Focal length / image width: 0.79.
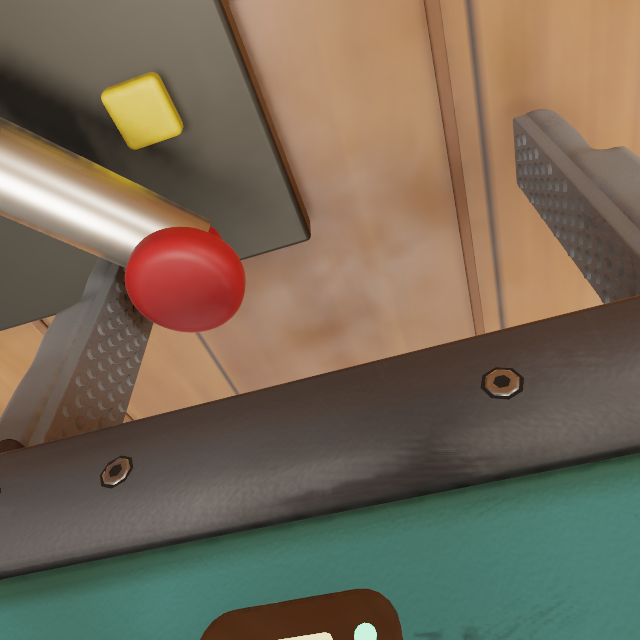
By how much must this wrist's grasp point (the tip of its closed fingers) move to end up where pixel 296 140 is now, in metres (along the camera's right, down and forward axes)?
(-0.007, -0.023, 0.007)

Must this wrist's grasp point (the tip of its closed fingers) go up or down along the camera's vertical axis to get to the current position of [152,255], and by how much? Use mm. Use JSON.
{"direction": "down", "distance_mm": 18}

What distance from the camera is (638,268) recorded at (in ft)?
0.282

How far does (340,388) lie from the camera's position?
6.6cm

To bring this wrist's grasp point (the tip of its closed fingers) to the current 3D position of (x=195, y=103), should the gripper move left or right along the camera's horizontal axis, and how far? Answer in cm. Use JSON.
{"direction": "left", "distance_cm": 3.3}

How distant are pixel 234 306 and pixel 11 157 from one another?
2.21 inches

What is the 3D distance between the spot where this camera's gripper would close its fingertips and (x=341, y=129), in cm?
2.7

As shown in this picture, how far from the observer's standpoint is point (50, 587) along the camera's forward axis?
0.057m

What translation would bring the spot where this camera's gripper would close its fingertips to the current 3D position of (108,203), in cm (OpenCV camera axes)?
(-4.8, 0.6, -3.5)

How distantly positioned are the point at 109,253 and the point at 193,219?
21 millimetres

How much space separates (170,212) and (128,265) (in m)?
0.017

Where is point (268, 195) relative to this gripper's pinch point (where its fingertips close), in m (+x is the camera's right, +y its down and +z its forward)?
(-0.016, -0.006, 0.006)

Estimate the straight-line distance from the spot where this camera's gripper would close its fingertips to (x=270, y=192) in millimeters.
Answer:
17

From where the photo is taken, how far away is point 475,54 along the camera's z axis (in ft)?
0.467

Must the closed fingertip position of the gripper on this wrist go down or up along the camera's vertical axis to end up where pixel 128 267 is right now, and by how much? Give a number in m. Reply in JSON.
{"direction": "down", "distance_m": 0.020}

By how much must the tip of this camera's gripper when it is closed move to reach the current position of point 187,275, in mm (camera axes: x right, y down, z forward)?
(-30, 22, -34)

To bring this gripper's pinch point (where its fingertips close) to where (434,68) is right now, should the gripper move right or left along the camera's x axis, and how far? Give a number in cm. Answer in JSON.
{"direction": "right", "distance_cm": 3.2}

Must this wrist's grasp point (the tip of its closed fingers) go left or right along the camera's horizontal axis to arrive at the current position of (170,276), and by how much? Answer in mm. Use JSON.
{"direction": "left", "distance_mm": 34}

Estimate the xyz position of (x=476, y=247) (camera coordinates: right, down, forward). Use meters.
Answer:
(0.057, -0.026, 0.185)

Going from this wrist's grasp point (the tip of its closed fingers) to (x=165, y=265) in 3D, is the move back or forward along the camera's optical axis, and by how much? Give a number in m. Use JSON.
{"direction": "back", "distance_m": 0.036}
